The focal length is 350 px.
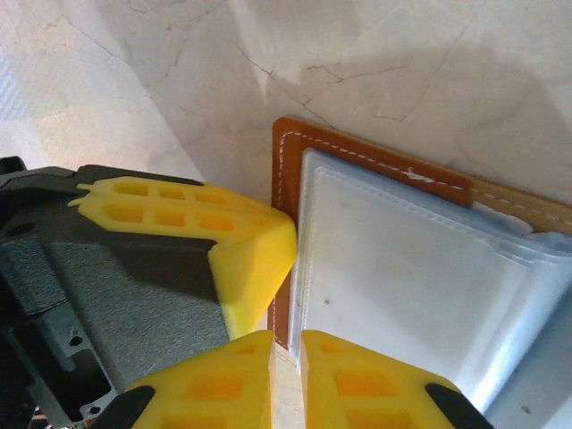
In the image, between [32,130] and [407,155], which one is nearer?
[407,155]

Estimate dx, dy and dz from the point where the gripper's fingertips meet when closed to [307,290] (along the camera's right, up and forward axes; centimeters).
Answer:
(0.8, 0.9, 2.9)

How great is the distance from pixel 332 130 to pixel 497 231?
0.048 meters

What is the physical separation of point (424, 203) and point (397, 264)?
0.018 metres

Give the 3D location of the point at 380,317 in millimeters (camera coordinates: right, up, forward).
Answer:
(28, -29, 101)

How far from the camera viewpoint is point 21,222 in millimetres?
84

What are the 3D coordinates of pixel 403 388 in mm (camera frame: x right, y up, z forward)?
(22, -31, 62)

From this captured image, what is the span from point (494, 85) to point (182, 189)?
3.50 inches

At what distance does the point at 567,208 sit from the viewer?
6.7 cm

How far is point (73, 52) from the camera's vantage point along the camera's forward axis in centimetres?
18.4

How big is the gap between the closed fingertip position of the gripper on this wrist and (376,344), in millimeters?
31

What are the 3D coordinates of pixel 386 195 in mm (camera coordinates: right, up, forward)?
(26, 5, 86)

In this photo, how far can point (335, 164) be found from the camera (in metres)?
0.095

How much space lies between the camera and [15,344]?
82 mm

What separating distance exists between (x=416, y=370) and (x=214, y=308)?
0.050m

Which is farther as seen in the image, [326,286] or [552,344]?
[326,286]

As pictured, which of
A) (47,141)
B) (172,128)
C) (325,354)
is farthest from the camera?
(47,141)

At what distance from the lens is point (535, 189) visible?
71mm

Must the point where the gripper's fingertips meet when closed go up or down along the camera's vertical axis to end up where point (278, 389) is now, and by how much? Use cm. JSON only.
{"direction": "down", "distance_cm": 6.0}

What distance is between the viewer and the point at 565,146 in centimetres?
6.5

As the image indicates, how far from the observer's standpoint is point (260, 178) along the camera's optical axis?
0.127 meters

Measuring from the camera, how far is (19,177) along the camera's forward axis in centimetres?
10.3

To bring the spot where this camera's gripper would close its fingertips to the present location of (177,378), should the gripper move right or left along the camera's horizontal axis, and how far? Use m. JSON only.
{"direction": "left", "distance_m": 0.021}

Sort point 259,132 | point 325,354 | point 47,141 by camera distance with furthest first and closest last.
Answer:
point 47,141
point 259,132
point 325,354

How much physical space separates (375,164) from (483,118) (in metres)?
0.026

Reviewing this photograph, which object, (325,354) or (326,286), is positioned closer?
(325,354)
